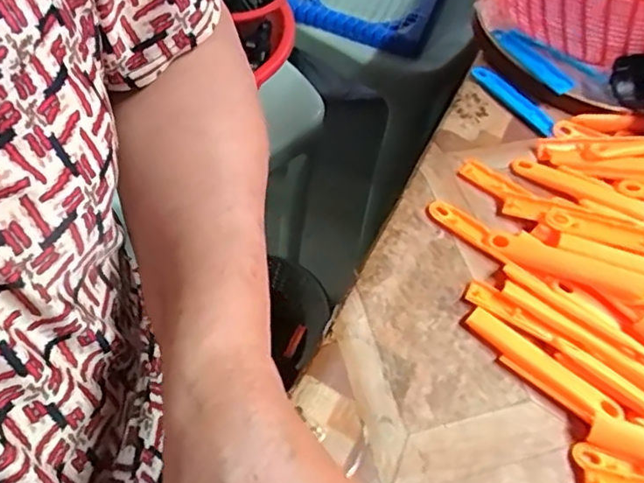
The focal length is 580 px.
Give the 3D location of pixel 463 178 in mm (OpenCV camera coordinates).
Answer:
(84, -40, 379)

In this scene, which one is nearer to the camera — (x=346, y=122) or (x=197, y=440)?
(x=197, y=440)

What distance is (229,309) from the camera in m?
0.215

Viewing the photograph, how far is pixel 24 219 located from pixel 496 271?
25.2 cm

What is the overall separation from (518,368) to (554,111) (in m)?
0.197

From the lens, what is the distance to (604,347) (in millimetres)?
318

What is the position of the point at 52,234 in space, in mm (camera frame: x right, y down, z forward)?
(-98, -2, 195)

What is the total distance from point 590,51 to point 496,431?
0.923 feet

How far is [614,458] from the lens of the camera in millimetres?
289

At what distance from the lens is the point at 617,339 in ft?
1.057

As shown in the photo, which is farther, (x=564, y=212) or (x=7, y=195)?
(x=564, y=212)

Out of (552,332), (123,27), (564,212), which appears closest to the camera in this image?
(123,27)

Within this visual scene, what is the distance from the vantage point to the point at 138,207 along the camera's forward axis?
261 millimetres

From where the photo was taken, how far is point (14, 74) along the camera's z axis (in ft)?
0.552

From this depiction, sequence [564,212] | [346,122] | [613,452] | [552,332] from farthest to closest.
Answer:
[346,122], [564,212], [552,332], [613,452]

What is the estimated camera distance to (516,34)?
443 millimetres

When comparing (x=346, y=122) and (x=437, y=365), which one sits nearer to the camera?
(x=437, y=365)

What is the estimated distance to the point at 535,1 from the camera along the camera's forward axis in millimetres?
421

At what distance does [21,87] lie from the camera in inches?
6.75

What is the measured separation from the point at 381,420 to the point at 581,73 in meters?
0.292

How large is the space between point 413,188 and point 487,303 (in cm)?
8.3

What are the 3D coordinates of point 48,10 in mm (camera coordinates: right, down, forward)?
(-94, -79, 181)

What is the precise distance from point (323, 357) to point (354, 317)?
0.028m
